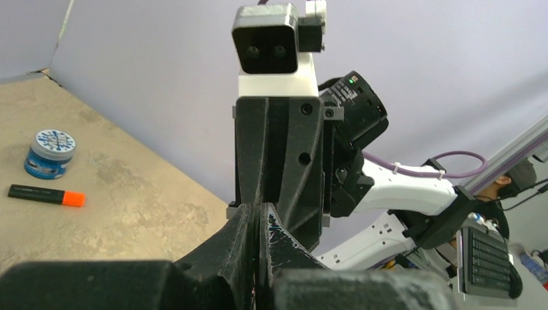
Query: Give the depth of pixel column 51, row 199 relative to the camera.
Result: approximately 0.492 m
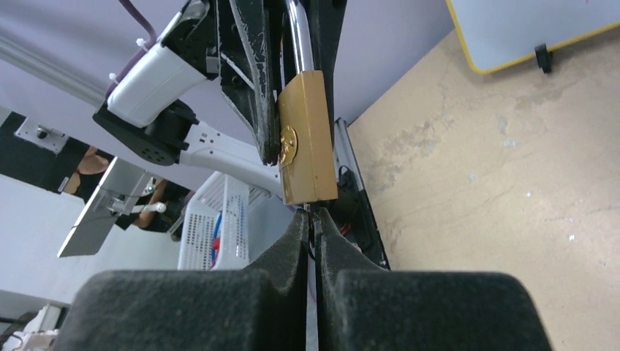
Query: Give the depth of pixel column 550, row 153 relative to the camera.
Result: approximately 0.403 m
